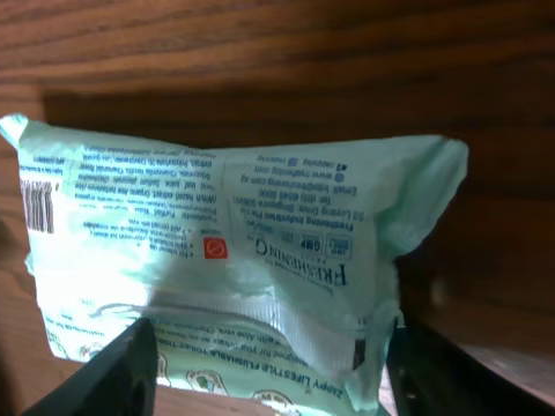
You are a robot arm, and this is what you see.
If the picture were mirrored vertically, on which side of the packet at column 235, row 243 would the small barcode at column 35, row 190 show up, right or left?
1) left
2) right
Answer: 1
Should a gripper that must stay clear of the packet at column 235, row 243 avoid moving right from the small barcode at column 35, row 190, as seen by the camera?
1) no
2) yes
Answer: 2
